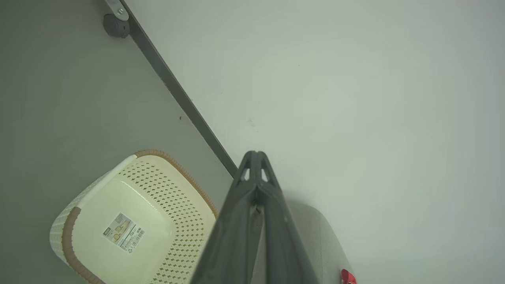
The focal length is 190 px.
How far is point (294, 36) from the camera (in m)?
0.473
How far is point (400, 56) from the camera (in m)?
0.446
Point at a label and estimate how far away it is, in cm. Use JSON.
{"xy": [123, 233], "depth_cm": 42.2}
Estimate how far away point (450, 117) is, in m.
0.495
